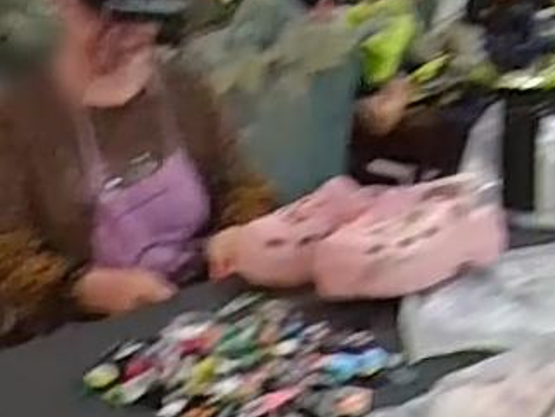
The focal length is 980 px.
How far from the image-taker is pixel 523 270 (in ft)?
4.011

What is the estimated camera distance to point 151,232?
1570mm

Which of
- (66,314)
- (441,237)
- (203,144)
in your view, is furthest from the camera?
(203,144)

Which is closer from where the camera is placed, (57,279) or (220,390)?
(220,390)

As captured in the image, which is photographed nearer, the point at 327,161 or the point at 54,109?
the point at 54,109

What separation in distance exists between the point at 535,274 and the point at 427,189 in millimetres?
167

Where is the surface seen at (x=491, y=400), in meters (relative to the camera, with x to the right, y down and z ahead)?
(0.153, 0.137, 0.695)

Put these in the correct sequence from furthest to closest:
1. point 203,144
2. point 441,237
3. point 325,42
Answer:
1. point 325,42
2. point 203,144
3. point 441,237

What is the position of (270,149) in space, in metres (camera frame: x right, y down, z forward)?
(-0.014, -0.123, 2.044)

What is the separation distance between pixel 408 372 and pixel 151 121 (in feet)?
2.527

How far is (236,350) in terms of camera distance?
3.181ft

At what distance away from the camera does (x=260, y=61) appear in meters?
1.990

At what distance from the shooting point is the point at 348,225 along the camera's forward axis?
1154mm

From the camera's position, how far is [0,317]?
58.78 inches

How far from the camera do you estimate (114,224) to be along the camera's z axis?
154.5 centimetres

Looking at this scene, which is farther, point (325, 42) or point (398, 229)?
point (325, 42)

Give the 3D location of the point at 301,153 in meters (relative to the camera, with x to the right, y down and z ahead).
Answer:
(0.055, -0.125, 2.203)

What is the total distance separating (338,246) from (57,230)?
53.1 centimetres

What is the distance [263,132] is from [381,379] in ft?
3.647

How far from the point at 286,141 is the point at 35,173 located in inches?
30.30

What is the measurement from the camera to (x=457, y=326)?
100.4 centimetres

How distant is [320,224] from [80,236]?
440mm

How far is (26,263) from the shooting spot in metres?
1.481
